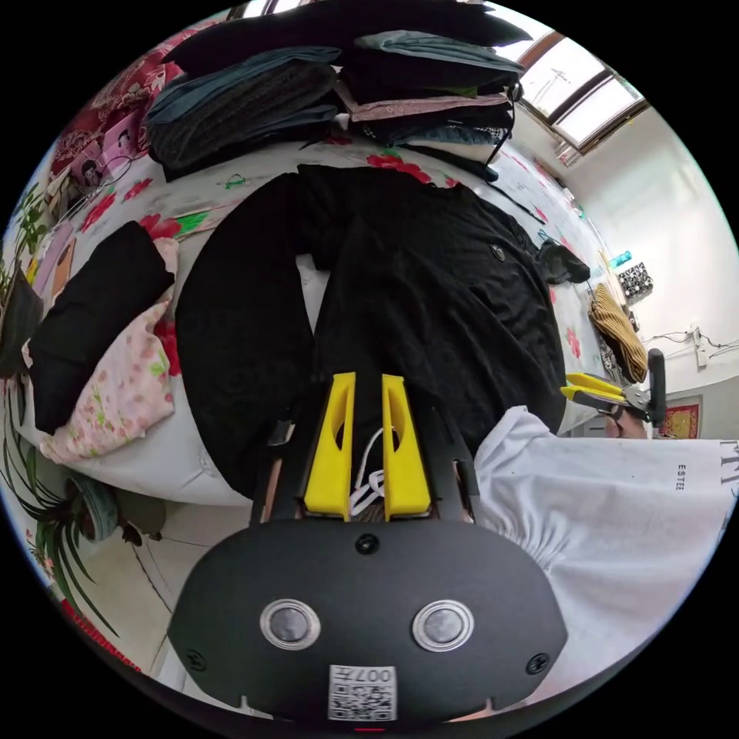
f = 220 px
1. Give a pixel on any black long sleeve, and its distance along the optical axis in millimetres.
<430, 292>, 252 millimetres
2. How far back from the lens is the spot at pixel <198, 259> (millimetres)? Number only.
181
